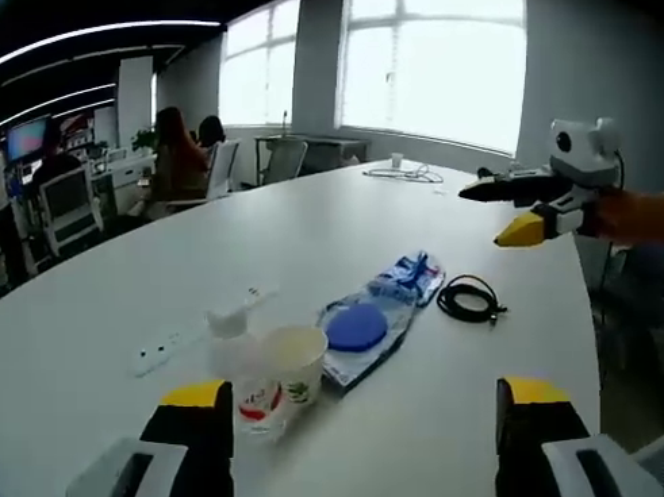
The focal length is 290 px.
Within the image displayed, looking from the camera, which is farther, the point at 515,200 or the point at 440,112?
the point at 440,112

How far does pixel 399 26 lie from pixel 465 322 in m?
2.730

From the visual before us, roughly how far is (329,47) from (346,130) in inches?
38.31

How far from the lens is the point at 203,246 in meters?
0.671

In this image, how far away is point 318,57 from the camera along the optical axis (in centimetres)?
258.8

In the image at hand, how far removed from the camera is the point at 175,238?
2.354 feet

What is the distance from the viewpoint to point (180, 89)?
457.5cm

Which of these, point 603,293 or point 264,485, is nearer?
point 264,485

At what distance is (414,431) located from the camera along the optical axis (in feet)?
0.861

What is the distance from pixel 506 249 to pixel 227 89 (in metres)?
4.502

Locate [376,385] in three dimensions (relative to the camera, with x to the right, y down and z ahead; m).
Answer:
(0.053, 0.173, 0.328)

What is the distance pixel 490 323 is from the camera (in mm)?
422

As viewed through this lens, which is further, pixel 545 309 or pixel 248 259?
pixel 248 259

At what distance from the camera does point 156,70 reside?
465.9 centimetres

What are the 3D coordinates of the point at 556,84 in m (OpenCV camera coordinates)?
(1.557, -1.225, 1.306)

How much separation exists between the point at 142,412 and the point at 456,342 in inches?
18.21

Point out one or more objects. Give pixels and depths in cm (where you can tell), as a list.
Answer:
- paper cup (292, 363): 26.5 cm
- water bottle (241, 374)
- white table (371, 220): 83.4 cm
- white power strip (194, 331): 40.5 cm
- black coiled cable (471, 297)
- clear plastic packet (394, 320)

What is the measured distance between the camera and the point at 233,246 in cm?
67.4
